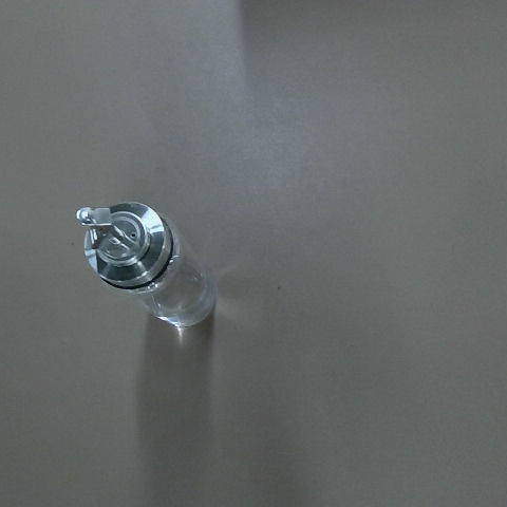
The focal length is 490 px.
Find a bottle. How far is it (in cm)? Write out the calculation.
Location: (136, 250)
Edges: (123, 292), (171, 222)
Size in pixels = √((171 - 123)² + (292 - 222)²) = 85 px
Actual size ≈ 5.2 cm
Distance = focal length × actual size / size in pixels = 490 × 5.2 / 85 = 30.0 cm
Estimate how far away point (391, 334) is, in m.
0.41
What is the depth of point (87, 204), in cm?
48.6
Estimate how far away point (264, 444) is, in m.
0.40
